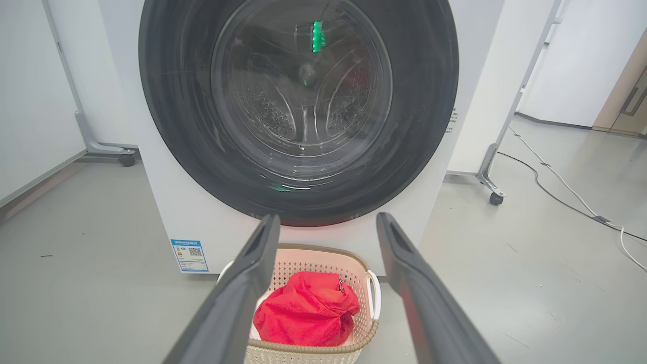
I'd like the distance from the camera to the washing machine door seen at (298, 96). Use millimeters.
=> 371 millimeters
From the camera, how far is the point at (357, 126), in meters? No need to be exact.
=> 0.38 meters
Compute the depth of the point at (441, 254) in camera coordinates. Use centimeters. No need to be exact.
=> 74 centimeters
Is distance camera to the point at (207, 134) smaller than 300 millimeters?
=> No
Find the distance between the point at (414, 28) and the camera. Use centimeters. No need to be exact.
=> 29 centimeters
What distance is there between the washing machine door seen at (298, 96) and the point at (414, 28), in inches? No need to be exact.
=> 7 inches
